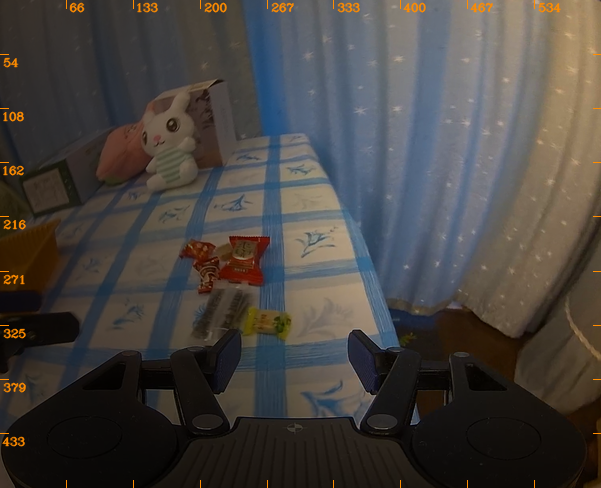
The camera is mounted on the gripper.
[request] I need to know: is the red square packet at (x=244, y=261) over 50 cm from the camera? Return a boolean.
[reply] false
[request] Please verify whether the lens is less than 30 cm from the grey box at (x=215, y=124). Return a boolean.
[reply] false
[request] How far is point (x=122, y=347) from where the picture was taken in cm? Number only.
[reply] 28
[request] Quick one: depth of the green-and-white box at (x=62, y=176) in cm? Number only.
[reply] 52
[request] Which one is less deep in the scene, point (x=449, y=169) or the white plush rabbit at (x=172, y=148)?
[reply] white plush rabbit at (x=172, y=148)
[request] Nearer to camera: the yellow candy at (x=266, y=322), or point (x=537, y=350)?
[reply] yellow candy at (x=266, y=322)
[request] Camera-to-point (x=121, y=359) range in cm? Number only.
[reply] 8
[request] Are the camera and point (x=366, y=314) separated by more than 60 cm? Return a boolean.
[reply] false
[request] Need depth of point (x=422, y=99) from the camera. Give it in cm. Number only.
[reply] 64
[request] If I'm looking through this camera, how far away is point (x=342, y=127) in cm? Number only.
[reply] 74
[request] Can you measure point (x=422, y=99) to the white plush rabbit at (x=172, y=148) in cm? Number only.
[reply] 59
